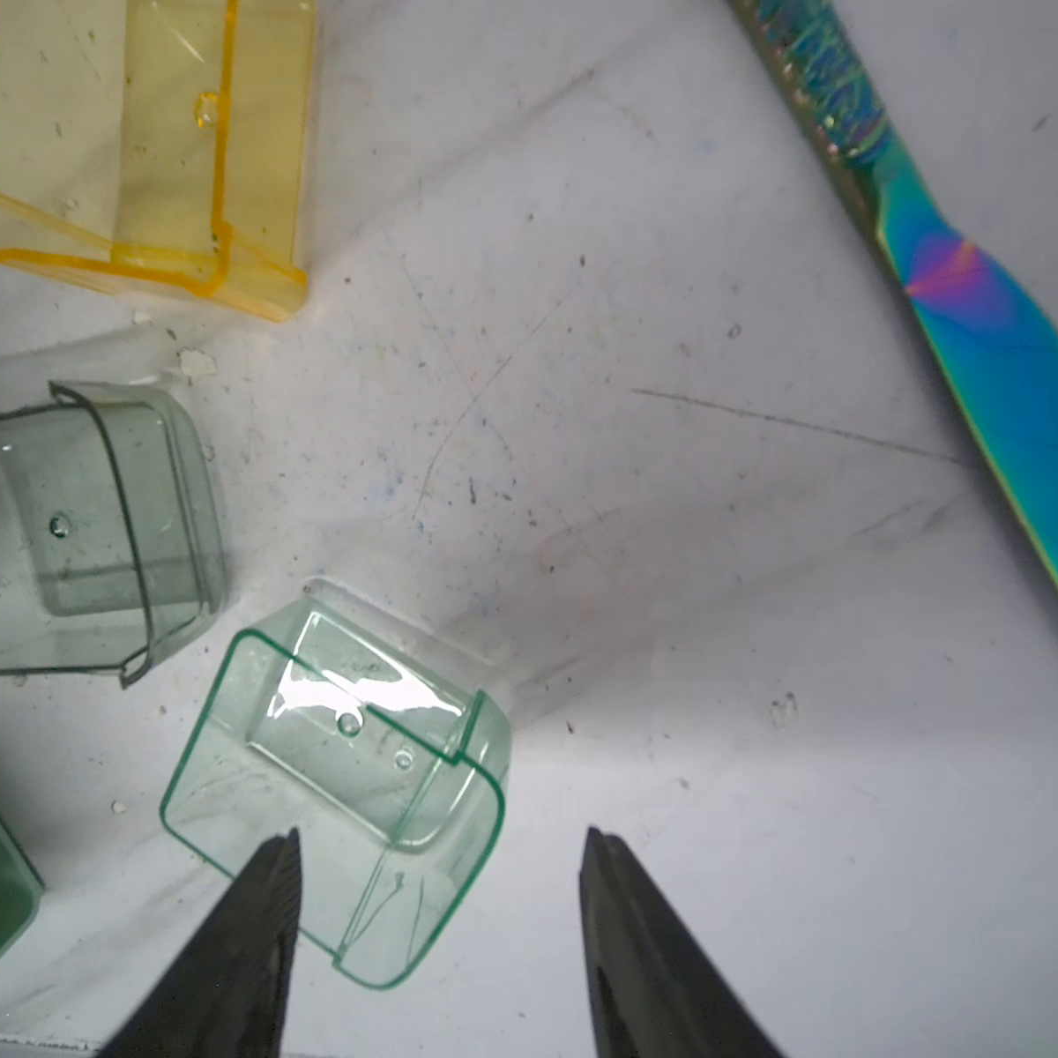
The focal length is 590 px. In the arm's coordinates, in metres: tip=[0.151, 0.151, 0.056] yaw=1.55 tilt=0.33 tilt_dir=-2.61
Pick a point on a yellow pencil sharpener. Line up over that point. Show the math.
Yellow pencil sharpener: pixel (146, 100)
Going straight down, the gripper lands at: (482, 721)
Error right in the image: about -0.073 m
Error up in the image: about 0.127 m
Image right, in the arm's axes = (cos(yaw), sin(yaw)) = (cos(1.55), sin(1.55)) = (0.021, 1.000)
Image up, in the arm's axes = (-sin(yaw), cos(yaw)) = (-1.000, 0.021)
Move = error right * image right + error up * image up = -0.073 * (0.021, 1.000) + 0.127 * (-1.000, 0.021) = (-0.129, -0.070) m
Goal = tip + move = (0.151, 0.151) + (-0.129, -0.070) = (0.022, 0.081) m
Length of the move = sqrt((-0.129)^2 + (-0.070)^2) = 0.147 m
Already lined up (within 0.02 m)? 0.147 >= 0.02, so no
